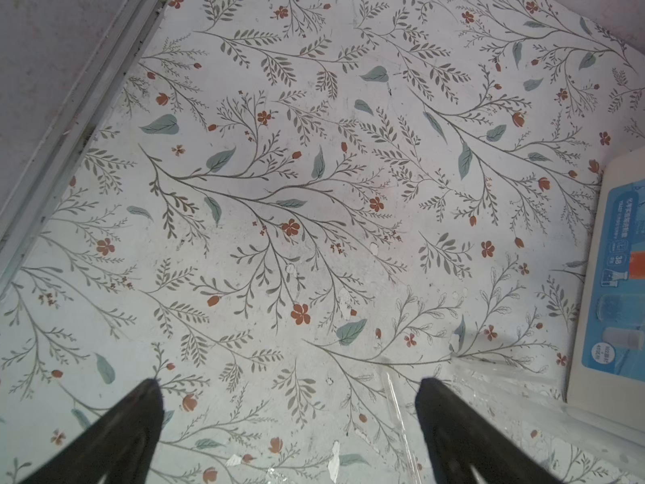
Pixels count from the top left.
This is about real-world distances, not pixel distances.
Prompt: How far does pixel x=236, y=143 sit from pixel x=73, y=405?
Response: Around 0.248 meters.

Prompt: Taking depth into account, what's the distance between pixel x=60, y=124 and the flowered tabletop @ x=264, y=188?
Response: I get 0.232 meters.

Prompt: If I'm looking through this camera, how far away is pixel x=260, y=397?
Response: 0.233 meters.

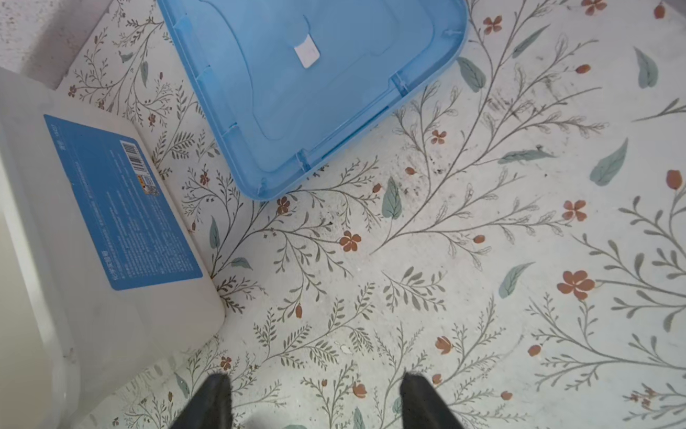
Prompt: How far does pixel x=660, y=107 sit from pixel x=552, y=311?
Response: Around 0.140 meters.

Prompt: Taking depth into account, what's the distance between pixel x=476, y=53 and pixel x=336, y=296?
Response: I get 0.218 meters.

Prompt: If I'm looking through this camera, how far away is pixel x=476, y=53?
Response: 0.276 meters.

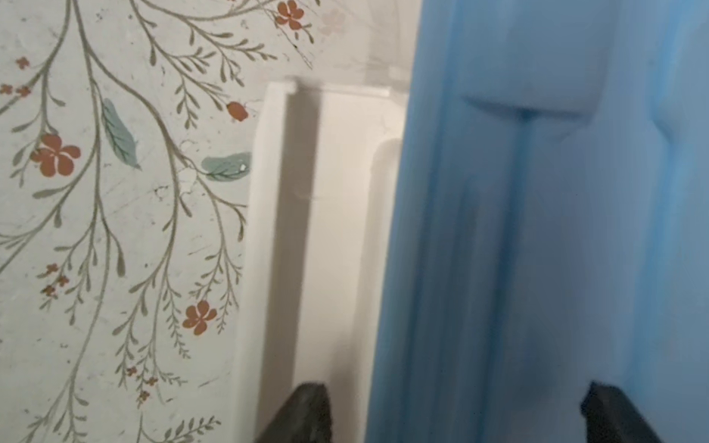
Prompt: How far does pixel x=447, y=284 sit from pixel x=147, y=90?
Response: Around 0.182 meters.

Prompt: Taking depth into account, what's the distance between pixel x=582, y=317 and pixel x=201, y=251?
Response: I get 0.192 meters.

Prompt: If I'm looking through this camera, how far away is pixel x=172, y=384?
Response: 0.269 meters.

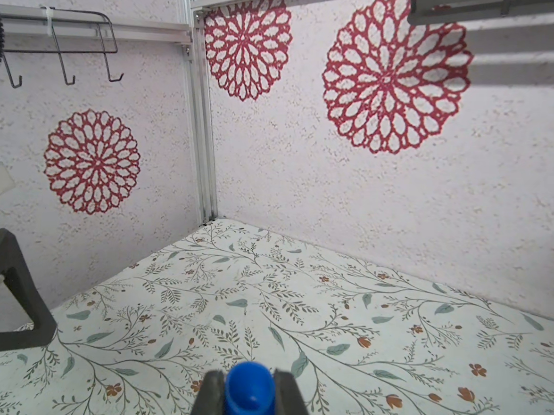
Prompt: How far does pixel x=132, y=24 sit from the blue cap @ x=249, y=402?
Response: Around 0.590 meters.

Prompt: Taking depth into account, what's the distance between pixel x=34, y=215 and pixel x=22, y=196?
Response: I get 0.033 meters.

Prompt: If I'm looking through this camera, how far away is the blue cap @ x=249, y=402?
Response: 0.082 meters.

